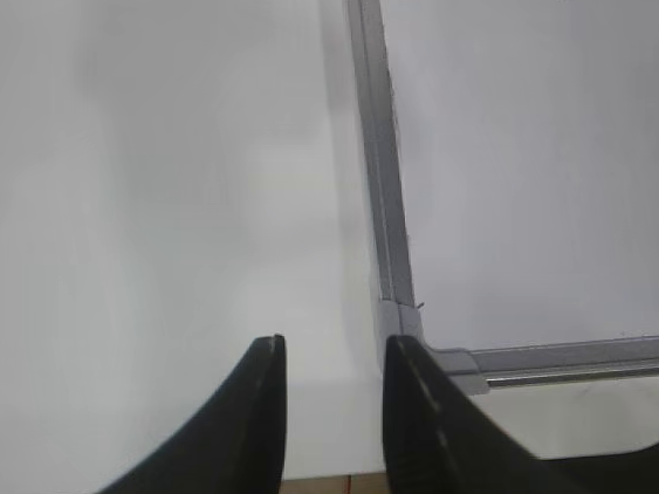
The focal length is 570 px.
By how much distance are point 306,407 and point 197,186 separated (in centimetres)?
14.2

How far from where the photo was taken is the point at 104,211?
1.105 ft

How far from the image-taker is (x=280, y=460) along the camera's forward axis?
0.366 feet

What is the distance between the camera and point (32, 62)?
34.3cm

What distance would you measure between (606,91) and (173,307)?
0.273 meters

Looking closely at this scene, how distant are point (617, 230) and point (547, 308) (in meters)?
0.057

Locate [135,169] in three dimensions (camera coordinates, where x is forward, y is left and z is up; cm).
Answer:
(33.7, 11.4, 4.6)

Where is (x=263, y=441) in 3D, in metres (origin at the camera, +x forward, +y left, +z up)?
(0.091, 0.010, -0.030)

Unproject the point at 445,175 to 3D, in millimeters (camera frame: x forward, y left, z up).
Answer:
(324, -65, 41)

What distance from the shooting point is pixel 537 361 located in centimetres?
32.0

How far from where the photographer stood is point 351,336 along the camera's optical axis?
1.074 feet

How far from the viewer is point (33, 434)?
33.6 cm

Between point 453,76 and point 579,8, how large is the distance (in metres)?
0.080

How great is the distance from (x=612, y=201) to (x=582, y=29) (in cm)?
9.8

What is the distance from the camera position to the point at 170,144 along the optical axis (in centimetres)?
33.7

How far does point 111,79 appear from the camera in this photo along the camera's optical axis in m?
0.340

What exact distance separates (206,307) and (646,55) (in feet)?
0.934

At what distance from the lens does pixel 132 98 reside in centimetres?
33.9
